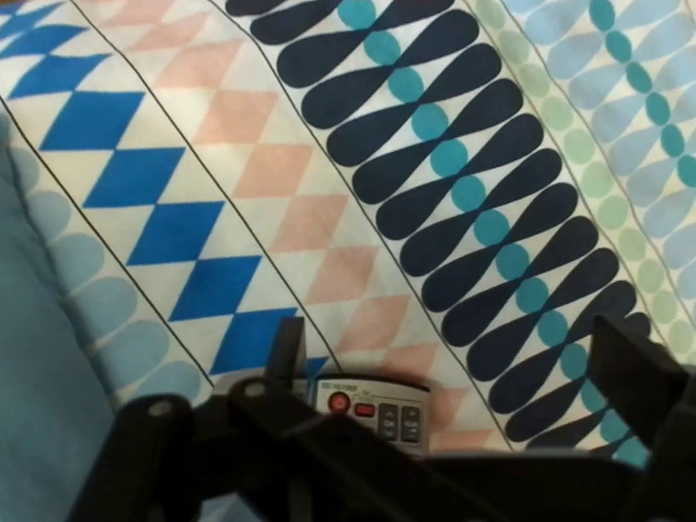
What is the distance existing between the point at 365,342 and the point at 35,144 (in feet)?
0.47

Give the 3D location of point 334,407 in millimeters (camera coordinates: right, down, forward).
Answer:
(-5, 58, 210)

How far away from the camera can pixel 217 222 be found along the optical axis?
0.20 metres

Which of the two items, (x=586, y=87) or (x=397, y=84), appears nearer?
(x=397, y=84)

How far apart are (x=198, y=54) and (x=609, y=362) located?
7.21 inches

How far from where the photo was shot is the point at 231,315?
205mm

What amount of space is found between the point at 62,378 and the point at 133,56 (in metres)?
0.12

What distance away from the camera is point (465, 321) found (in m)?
0.23

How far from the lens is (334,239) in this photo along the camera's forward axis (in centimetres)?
21.8

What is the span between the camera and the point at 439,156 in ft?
0.77

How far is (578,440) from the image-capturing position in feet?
0.80

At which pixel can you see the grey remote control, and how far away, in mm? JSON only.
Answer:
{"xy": [373, 409], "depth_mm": 214}

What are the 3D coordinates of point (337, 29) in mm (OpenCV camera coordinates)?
(-4, -98, 226)

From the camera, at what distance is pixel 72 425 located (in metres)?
0.16

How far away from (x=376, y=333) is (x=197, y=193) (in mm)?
91

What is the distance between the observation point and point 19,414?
5.79 inches

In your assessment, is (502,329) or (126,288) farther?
(502,329)

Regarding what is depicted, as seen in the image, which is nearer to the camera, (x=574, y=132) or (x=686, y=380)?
(x=686, y=380)
